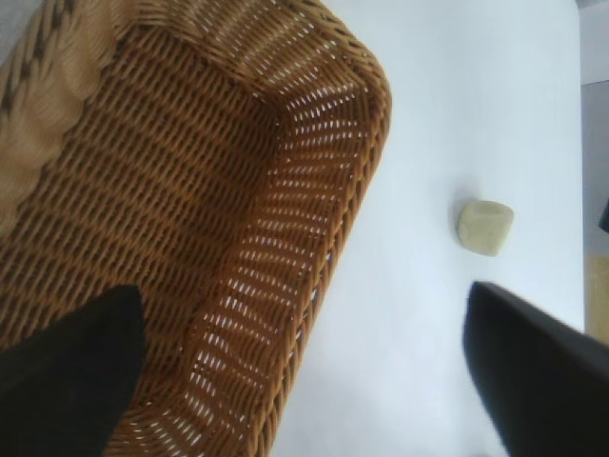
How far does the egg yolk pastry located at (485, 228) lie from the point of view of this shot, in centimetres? Looks like 51.2 centimetres.
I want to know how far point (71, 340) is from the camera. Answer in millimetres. About 90 millimetres.
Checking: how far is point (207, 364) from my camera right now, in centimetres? Estimated at 31.3 centimetres.
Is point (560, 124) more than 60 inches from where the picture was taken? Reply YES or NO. NO.
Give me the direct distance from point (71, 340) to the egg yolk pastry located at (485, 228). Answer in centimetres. Close to 47.8 centimetres.
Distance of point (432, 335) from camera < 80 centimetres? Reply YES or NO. YES.
